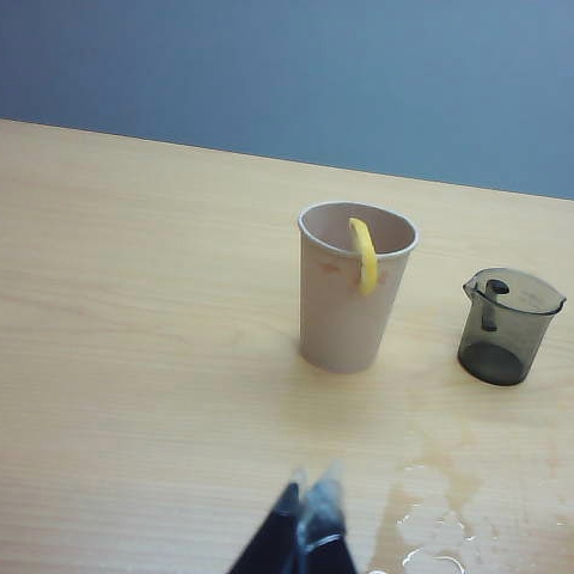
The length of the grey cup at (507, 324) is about 81 mm.
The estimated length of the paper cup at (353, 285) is 111 mm.
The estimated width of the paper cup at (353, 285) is 59 mm.
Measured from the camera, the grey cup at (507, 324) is 339 mm away.
